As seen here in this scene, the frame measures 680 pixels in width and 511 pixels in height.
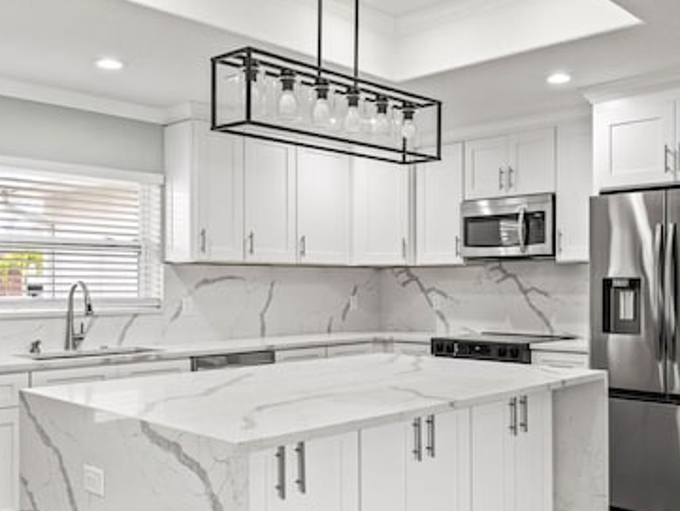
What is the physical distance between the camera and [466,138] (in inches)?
219

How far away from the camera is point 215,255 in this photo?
4.99 meters

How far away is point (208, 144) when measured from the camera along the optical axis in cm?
502

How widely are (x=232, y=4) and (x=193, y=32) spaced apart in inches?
8.5

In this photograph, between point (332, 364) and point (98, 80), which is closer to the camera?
point (332, 364)

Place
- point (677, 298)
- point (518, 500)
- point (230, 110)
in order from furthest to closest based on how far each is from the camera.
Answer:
1. point (677, 298)
2. point (518, 500)
3. point (230, 110)

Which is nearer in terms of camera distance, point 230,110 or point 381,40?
point 230,110

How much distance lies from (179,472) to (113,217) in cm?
317

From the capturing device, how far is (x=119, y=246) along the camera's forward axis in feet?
16.4

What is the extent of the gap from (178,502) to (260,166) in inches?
134

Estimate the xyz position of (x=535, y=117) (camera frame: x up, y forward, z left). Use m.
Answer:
(0.91, 5.13, -1.30)

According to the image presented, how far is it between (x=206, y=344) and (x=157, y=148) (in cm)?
130

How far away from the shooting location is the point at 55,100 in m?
4.65

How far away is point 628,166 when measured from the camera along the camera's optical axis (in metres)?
4.29

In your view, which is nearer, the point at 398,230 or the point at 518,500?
the point at 518,500

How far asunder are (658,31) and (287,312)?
3302 mm

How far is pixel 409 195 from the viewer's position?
5.85m

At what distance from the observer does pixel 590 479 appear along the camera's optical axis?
3.28 metres

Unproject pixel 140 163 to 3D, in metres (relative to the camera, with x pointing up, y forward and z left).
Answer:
(0.58, 5.06, 1.25)

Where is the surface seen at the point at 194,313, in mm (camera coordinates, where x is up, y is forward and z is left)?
(-393, 5278, 960)

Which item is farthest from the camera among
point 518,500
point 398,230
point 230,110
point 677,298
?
point 398,230

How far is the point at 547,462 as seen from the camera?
10.8ft

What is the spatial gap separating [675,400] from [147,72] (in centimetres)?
325
